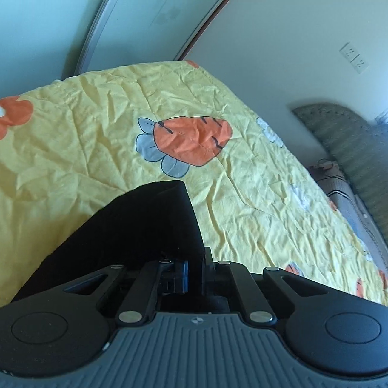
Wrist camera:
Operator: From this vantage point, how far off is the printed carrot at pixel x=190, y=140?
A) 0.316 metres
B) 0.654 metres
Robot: A
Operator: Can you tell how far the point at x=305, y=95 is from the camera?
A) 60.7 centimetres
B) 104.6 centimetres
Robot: B
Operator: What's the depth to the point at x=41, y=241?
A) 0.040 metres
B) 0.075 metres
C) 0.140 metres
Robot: C
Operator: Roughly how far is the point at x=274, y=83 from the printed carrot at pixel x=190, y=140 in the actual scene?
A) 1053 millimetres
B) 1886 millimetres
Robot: A
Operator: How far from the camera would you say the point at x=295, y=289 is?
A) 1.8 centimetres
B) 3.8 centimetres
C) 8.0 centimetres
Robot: C
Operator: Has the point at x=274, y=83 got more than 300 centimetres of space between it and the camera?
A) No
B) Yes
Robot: A
